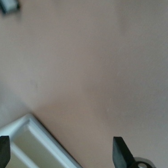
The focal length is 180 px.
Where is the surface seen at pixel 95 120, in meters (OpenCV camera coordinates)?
(0.023, 0.077, 0.369)

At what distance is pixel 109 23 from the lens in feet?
0.805

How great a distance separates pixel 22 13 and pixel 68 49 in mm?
102

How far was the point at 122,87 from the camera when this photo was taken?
296 mm

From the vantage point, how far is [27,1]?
0.277m

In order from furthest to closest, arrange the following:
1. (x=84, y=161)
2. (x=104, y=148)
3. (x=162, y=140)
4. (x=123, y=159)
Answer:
(x=84, y=161) → (x=104, y=148) → (x=162, y=140) → (x=123, y=159)

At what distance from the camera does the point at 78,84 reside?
33.3cm

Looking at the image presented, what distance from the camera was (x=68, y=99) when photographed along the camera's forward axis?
367 millimetres

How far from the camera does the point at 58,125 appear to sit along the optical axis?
438mm

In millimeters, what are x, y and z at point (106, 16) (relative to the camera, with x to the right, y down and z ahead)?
(31, -94, 242)

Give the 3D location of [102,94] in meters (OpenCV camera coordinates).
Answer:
(0.033, 0.018, 0.322)

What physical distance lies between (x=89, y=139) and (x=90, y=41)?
24.2 centimetres

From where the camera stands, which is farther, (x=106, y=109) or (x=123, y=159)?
(x=106, y=109)

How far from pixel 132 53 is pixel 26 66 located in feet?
0.719

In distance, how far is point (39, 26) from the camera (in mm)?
296

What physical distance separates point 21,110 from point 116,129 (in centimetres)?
26.3

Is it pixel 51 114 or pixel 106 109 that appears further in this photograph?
pixel 51 114

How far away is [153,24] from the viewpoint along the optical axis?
0.736 feet

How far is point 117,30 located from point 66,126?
0.267m

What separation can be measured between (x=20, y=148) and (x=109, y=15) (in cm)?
36.4

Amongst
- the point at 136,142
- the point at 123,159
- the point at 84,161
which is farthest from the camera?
the point at 84,161

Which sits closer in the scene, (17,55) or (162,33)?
(162,33)

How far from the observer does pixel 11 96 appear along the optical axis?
0.454 metres
